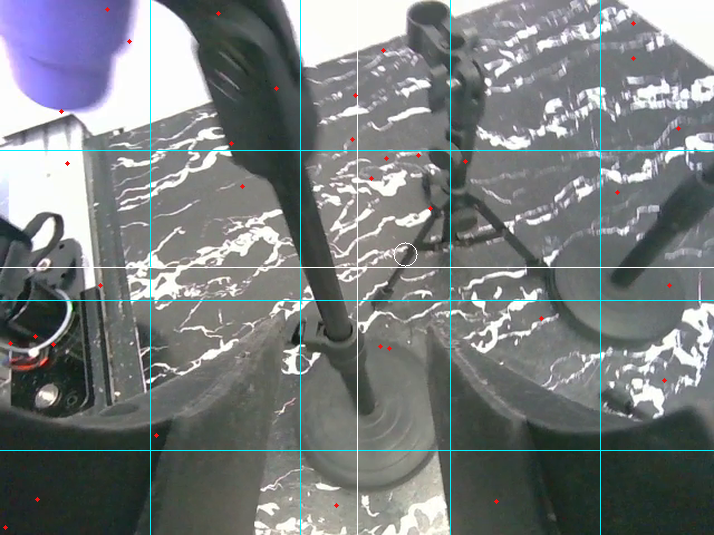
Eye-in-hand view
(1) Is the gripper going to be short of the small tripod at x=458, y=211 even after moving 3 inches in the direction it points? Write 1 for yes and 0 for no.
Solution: 1
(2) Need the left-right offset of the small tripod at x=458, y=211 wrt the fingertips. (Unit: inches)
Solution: 3.1 inches right
